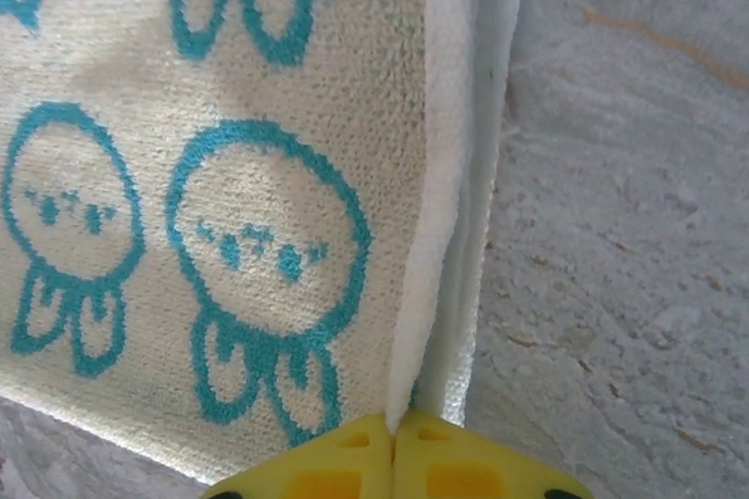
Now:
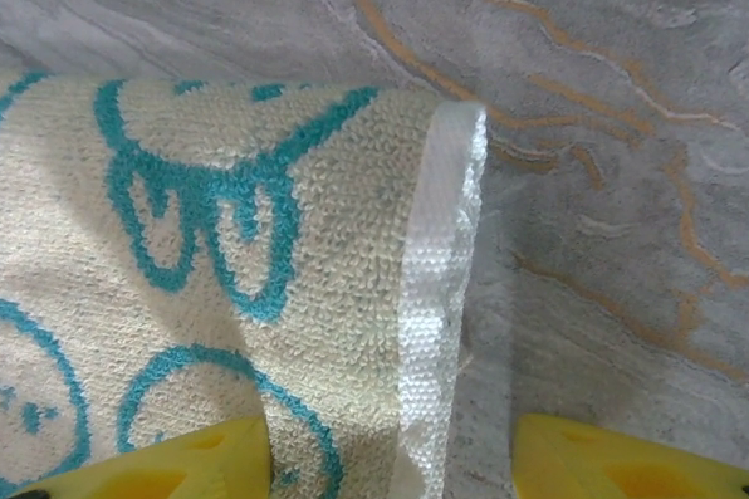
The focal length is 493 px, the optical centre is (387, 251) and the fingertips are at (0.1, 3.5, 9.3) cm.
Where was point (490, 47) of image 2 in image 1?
out of view
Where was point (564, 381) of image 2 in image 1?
[637, 146]
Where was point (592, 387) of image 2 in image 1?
[668, 150]
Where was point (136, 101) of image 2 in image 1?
out of view
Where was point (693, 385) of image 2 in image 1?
out of view
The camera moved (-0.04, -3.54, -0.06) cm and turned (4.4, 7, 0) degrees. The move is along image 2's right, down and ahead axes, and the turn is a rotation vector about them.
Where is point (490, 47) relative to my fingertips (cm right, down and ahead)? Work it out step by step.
In image 1: out of view, so can't triangulate
Estimated depth ~ 8.7 cm
Right of the camera = (x - centre x) * depth / focal length = (490 - 387) * 8.7 / 493 = 1.8 cm
Down from the camera = (y - centre y) * depth / focal length = (47 - 251) * 8.7 / 493 = -3.6 cm
Offset = (right, down, depth) - fingertips = (1.8, -3.6, 8.7) - (0.1, 3.5, 9.3) = (1.7, -7.1, -0.6) cm
Between the fingers? no
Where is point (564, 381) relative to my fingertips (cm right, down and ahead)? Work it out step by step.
In image 1: (637, 146)
Lens distortion: small
Without the rotation = (637, 146) rotated by (-4.4, -7, 0) degrees = (563, 189)
Parallax in y = 189 - 381 = -192 px
Pixels from centre = 189 - 251 = -62 px
Depth = (focal length * move down - pixels from centre * move ahead) / parallax = (493 * (-3.54) - (-62) * (-0.06)) / (-192) = (-1745.22 - 3.72) / (-192) = -1748.94 / (-192) = 9.1 cm
Right of the camera = (x - centre x) * depth / focal length = (564 - 387) * 9.1 / 493 = 3.3 cm
Down from the camera = (y - centre y) * depth / focal length = (381 - 251) * 9.1 / 493 = 2.4 cm
Offset = (right, down, depth) - fingertips = (3.3, 2.4, 9.1) - (0.1, 3.5, 9.3) = (3.2, -1.1, -0.2) cm
Between the fingers? maybe
